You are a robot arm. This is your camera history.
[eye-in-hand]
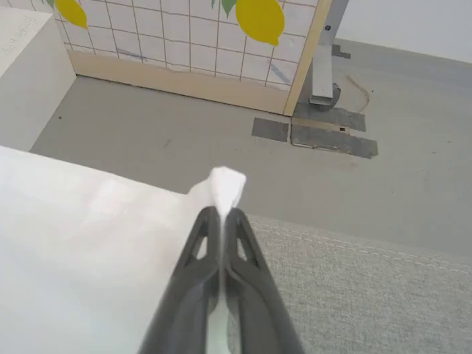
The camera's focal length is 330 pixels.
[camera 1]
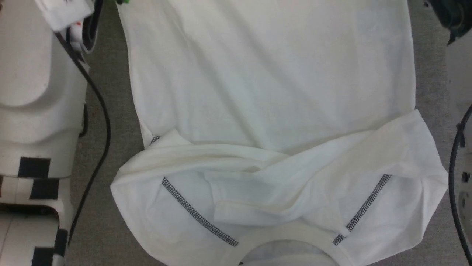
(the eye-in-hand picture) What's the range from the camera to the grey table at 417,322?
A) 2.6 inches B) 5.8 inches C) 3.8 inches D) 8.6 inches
B
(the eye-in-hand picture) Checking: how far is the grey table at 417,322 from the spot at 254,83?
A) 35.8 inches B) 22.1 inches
B
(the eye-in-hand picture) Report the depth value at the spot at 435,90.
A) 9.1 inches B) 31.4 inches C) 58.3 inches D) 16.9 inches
B
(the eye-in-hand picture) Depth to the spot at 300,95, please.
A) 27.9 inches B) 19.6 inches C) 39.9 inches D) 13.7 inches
A
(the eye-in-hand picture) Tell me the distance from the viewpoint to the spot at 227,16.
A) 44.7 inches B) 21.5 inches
B
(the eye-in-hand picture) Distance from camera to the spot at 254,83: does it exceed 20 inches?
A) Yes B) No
A
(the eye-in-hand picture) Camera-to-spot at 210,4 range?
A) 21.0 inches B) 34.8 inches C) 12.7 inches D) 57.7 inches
A
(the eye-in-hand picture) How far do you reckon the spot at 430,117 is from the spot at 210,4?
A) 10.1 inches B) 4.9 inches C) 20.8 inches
C
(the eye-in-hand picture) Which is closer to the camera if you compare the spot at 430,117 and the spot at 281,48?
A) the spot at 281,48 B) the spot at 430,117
A
